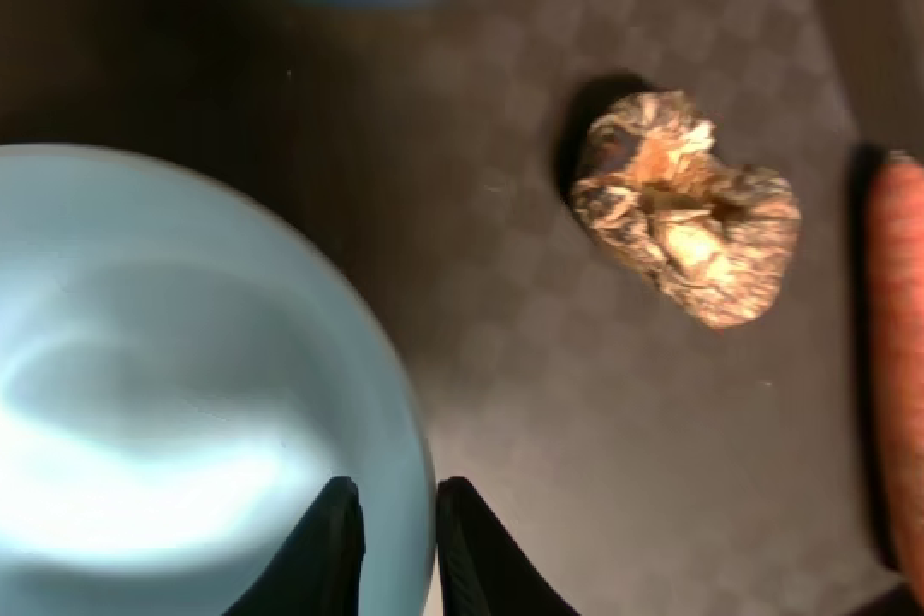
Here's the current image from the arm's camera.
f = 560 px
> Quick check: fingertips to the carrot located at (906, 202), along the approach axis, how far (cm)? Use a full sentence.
For the fingertips to be even with the carrot located at (906, 202), the arm must advance 7.8 centimetres.
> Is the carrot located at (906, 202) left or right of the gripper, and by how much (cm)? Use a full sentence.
The side offset from the fingertips to the carrot located at (906, 202) works out to 13.9 centimetres right.
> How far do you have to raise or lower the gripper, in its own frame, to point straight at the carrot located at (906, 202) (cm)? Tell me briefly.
Move 3.2 centimetres up.
